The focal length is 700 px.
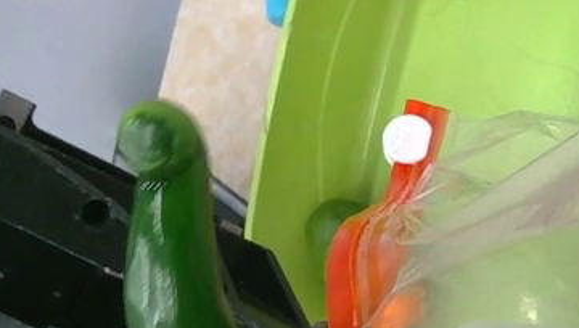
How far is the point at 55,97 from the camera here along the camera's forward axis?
81.6 cm

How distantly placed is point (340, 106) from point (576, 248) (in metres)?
0.27

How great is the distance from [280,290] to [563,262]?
0.12m

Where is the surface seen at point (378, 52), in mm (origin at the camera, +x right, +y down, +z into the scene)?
(67, -81, 517)

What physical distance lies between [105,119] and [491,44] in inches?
21.13

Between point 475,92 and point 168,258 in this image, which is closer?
point 168,258

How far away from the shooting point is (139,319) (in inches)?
4.30

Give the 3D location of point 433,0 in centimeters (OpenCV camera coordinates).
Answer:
(10.1, -11.3, 48.9)

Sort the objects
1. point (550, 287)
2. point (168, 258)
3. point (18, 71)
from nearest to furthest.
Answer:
point (168, 258) < point (550, 287) < point (18, 71)

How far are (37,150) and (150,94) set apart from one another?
0.69 meters

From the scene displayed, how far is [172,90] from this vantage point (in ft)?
2.58

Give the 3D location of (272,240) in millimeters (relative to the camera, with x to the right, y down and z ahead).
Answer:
(-11, 56, 505)

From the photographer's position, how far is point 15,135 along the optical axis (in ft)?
0.64

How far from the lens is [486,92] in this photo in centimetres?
44.4

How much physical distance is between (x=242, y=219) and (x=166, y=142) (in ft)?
1.77

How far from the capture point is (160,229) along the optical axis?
10.3 cm

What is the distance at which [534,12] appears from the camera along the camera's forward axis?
0.42 metres

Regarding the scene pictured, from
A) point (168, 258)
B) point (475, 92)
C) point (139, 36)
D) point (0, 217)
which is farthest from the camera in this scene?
point (139, 36)

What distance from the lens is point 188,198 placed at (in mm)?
102

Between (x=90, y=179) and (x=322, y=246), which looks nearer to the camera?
(x=90, y=179)

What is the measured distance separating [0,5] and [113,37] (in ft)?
0.39

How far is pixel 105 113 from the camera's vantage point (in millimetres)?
853

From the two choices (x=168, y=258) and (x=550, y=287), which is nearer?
(x=168, y=258)
